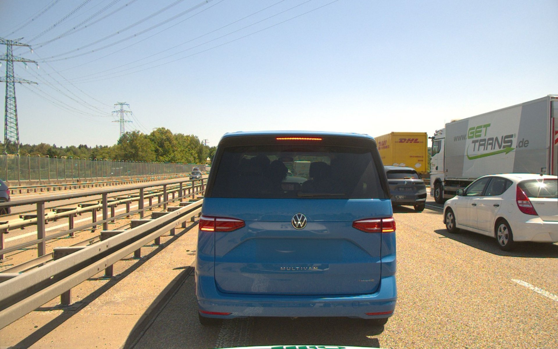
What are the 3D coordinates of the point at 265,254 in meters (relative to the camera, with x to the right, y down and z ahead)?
(-0.16, 0.68, 4.02)

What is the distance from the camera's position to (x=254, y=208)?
4.00m

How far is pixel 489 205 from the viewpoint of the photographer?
10024 millimetres

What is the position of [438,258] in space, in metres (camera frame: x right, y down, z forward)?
(2.77, 1.47, 8.37)

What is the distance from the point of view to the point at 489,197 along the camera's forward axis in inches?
399

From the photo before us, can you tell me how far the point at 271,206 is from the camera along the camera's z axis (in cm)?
402

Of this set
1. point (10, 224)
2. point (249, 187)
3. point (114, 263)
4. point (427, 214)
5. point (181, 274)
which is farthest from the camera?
point (427, 214)

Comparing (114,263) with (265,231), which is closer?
(265,231)

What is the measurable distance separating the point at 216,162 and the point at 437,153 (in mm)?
20584

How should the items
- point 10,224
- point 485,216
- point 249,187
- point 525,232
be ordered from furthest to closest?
point 485,216
point 525,232
point 10,224
point 249,187

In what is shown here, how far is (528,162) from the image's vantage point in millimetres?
14938

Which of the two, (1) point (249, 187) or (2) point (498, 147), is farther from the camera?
(2) point (498, 147)

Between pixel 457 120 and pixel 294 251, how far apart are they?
66.0 ft

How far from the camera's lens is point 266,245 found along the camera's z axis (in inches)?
160

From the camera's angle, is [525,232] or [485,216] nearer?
[525,232]

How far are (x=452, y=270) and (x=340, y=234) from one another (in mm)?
4106

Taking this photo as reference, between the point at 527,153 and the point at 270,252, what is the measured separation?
1356 cm

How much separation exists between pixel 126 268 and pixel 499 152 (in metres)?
14.2

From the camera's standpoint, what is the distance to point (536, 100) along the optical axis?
14552 millimetres

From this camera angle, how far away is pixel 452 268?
24.4 ft

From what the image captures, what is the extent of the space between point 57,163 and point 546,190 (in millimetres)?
51965

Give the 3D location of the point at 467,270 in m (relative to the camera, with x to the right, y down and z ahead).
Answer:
(2.86, 1.47, 7.31)

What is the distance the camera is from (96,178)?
6339 cm
